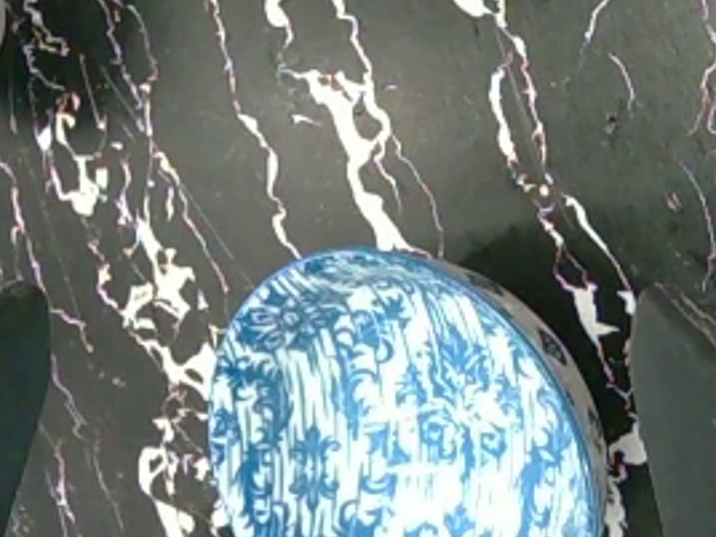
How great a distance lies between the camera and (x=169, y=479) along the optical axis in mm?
406

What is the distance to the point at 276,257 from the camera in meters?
0.35

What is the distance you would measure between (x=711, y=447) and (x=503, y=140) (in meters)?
0.19

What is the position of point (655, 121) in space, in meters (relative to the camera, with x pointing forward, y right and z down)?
(0.269, 0.078, -0.038)

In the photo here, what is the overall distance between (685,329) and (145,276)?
292mm

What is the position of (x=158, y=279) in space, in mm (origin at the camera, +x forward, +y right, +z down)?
(389, -72, 3)

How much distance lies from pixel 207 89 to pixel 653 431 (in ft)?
0.81

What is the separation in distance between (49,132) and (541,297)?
212 millimetres

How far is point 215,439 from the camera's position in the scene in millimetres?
306

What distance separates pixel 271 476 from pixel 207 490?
0.09 metres

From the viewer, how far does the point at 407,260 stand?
0.26 meters

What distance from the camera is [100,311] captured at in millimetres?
411

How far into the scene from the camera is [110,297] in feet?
1.33

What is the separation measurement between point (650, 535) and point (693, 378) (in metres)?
0.19

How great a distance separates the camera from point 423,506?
0.32m

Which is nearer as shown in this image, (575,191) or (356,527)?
(575,191)

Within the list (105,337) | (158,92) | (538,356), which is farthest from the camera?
(105,337)

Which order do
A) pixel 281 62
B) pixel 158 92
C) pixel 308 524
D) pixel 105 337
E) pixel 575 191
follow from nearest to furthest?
pixel 575 191, pixel 308 524, pixel 281 62, pixel 158 92, pixel 105 337

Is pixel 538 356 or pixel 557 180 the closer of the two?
pixel 538 356

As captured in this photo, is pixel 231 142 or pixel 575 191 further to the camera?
pixel 231 142

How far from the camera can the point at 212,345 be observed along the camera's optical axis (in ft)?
1.25

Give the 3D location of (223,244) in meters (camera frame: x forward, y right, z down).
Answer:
(0.367, -0.046, -0.009)

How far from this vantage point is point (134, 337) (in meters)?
0.40
